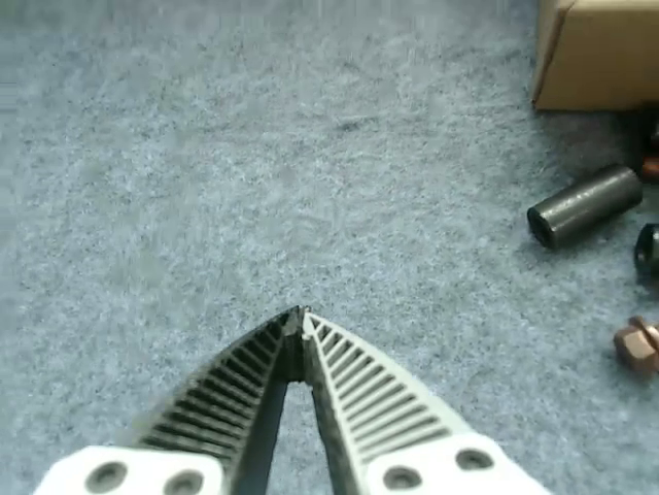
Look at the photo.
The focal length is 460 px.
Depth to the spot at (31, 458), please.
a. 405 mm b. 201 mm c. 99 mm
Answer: b.
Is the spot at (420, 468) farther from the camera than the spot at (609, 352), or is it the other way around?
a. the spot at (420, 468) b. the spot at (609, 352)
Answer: b.
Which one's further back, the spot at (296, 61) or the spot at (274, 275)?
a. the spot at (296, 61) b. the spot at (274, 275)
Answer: a.
